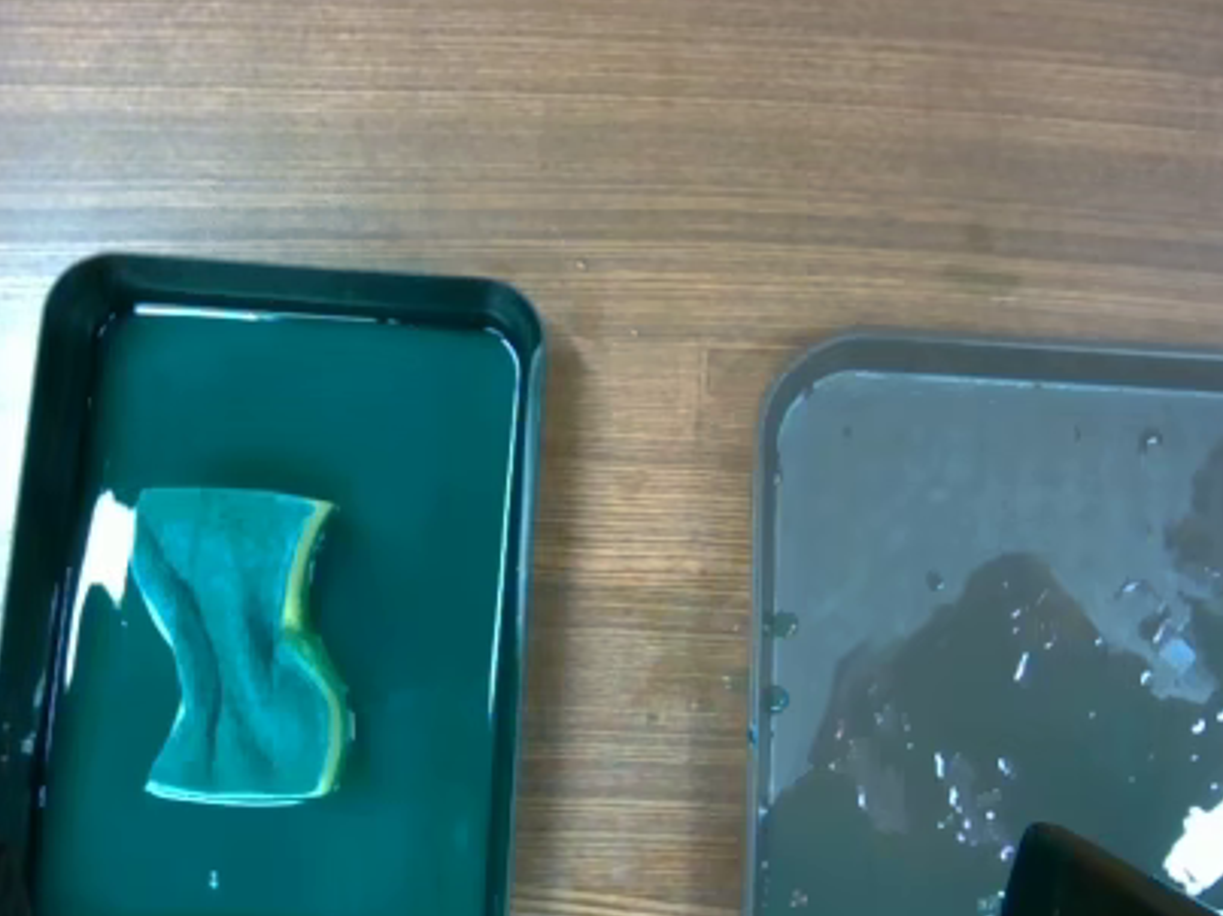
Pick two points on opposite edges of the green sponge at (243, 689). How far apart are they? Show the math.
True size ≈ 11.6 cm
Opposite edges: (230, 490), (252, 805)
Size in pixels = √((252 - 230)² + (805 - 490)²) = 316 px
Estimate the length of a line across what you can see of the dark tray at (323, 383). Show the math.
True size ≈ 19.1 cm
Opposite edges: (4, 626), (519, 661)
Size in pixels = √((519 - 4)² + (661 - 626)²) = 516 px
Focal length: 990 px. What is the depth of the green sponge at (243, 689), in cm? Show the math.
Distance from the camera = focal length · true size / size in pixels = 990 · 11.6 / 316 = 36.3 cm
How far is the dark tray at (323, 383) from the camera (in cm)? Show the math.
Distance from the camera = focal length · true size / size in pixels = 990 · 19.1 / 516 = 36.6 cm
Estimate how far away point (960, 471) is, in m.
0.401
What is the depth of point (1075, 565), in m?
0.396
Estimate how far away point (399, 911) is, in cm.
37.4
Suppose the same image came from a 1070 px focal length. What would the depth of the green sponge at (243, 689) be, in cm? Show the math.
Distance from the camera = focal length · true size / size in pixels = 1070 · 11.6 / 316 = 39.3 cm
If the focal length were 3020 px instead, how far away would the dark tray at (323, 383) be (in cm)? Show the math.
Distance from the camera = focal length · true size / size in pixels = 3020 · 19.1 / 516 = 111.8 cm
